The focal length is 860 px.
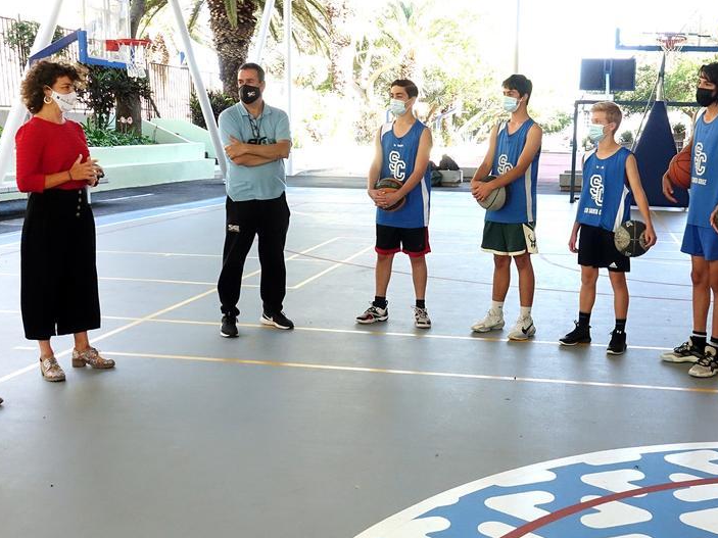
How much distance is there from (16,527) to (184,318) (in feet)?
11.5

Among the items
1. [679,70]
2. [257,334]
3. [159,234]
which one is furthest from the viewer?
[679,70]

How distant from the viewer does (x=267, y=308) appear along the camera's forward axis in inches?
254

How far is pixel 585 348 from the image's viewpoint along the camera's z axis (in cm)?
578

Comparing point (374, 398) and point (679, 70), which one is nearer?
point (374, 398)

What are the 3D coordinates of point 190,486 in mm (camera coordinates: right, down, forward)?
(-696, 908, 3648)

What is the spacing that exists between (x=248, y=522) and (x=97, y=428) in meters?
1.40

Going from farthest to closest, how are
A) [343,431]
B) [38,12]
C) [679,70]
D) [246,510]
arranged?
[679,70] > [38,12] > [343,431] > [246,510]

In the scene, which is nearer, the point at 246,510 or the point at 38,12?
the point at 246,510

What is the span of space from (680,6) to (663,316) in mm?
12839

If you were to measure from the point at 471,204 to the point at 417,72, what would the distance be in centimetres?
2094

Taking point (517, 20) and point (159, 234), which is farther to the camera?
point (517, 20)

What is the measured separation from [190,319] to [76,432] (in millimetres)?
2447

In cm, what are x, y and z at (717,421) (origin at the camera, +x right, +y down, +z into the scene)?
(188, 80, 430)

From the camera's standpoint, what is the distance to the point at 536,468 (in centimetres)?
374

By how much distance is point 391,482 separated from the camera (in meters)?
3.63

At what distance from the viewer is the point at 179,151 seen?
22.4 meters

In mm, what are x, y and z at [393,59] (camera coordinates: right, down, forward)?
(1495, -8761, 36165)

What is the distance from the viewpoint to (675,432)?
4.15 metres

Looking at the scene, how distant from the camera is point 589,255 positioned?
565cm

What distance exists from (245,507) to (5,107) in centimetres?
1739

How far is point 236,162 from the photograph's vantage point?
20.1 ft

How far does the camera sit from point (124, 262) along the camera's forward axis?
931 centimetres
